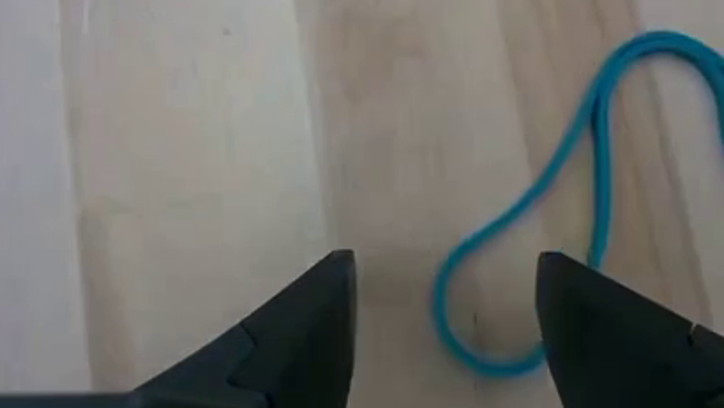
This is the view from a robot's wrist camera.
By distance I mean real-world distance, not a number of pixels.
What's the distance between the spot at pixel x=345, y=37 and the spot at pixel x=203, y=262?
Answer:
5.4 centimetres
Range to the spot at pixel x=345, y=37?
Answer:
12.0 centimetres
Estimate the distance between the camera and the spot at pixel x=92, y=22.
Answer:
11.6 centimetres
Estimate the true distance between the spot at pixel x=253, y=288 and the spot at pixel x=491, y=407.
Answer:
5.3 centimetres
